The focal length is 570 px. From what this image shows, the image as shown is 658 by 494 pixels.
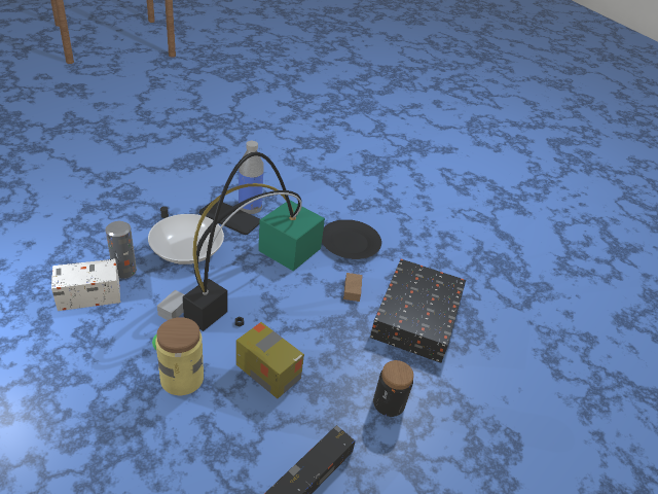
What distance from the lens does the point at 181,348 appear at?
3.358 feet

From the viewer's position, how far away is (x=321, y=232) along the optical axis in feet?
4.74

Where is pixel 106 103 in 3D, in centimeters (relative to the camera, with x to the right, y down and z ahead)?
(-75.4, -48.6, 194.7)

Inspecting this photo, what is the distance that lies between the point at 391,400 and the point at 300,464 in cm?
21.2

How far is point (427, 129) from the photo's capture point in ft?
6.78

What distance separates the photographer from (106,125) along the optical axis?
1.84 metres

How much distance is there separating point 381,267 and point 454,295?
218 mm

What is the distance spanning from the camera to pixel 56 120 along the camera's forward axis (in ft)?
5.99

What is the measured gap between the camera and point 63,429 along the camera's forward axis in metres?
1.03

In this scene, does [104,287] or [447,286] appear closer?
[104,287]

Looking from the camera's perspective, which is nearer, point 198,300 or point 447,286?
point 198,300

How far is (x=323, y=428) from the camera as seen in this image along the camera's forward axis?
1.09 m

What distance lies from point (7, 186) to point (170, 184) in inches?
16.59

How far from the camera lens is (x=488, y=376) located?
4.049 feet

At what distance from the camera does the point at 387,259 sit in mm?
1490

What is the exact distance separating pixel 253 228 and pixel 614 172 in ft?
4.22

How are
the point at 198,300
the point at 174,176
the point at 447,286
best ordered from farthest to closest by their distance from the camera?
the point at 174,176
the point at 447,286
the point at 198,300

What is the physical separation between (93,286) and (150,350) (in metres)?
0.19

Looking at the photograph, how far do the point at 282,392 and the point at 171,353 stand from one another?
23.6 cm

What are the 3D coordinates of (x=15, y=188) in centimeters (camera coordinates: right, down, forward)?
(-83.9, -15.6, 154.0)

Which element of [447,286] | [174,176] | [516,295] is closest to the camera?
[447,286]

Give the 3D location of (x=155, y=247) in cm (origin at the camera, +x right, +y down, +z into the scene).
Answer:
(-41.9, 0.1, 139.0)
